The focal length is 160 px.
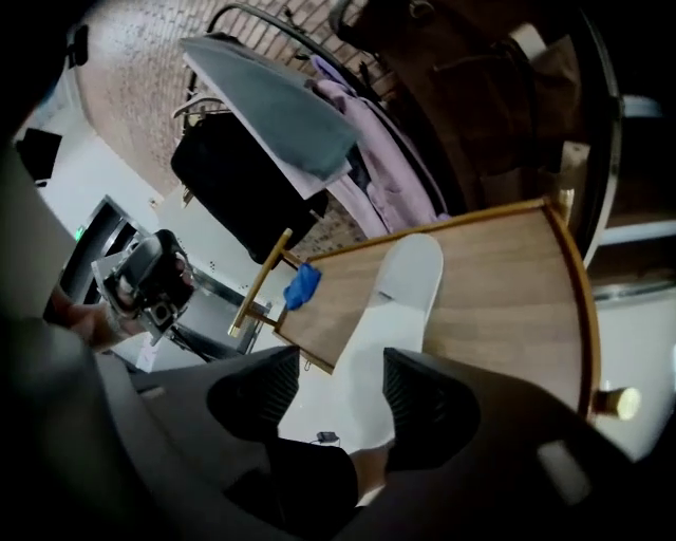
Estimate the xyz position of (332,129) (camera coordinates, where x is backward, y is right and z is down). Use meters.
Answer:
(-0.201, -0.012, -0.219)

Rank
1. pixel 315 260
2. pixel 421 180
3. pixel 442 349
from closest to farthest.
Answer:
pixel 442 349, pixel 421 180, pixel 315 260

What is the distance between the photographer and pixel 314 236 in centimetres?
130.8

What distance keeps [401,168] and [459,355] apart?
34.2 centimetres

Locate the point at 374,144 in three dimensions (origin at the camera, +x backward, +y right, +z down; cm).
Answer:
(-27.6, 7.1, -26.1)

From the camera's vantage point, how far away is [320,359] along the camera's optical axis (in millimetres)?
289

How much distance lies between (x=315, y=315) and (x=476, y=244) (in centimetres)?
35.8

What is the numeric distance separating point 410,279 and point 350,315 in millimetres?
138

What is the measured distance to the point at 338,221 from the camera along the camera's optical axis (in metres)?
1.05

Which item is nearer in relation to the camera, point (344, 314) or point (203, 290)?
point (344, 314)

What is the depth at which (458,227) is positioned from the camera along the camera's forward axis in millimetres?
229

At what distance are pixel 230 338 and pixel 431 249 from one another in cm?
284.9

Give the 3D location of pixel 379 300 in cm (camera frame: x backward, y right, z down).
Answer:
(-23.7, 6.0, 4.6)

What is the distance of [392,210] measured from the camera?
15.80 inches

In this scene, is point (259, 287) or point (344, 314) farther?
point (259, 287)

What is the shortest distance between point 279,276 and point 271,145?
1.68 meters

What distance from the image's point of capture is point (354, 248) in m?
0.42

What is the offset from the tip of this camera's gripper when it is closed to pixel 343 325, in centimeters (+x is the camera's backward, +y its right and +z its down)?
(-19.3, 1.4, 5.5)

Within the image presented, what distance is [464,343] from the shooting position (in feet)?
0.47

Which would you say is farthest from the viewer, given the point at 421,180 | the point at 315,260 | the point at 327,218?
the point at 327,218

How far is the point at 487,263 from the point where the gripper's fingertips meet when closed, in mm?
221

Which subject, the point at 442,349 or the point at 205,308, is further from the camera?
the point at 205,308

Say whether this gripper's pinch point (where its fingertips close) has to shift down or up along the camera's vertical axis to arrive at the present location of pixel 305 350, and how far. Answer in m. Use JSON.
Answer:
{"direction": "down", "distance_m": 0.127}

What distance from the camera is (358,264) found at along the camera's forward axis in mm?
374

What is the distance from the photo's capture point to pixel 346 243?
1212 millimetres

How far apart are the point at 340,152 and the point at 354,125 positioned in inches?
4.74

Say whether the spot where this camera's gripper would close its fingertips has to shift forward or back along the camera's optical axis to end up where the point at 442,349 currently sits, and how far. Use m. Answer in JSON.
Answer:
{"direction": "forward", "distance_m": 0.053}
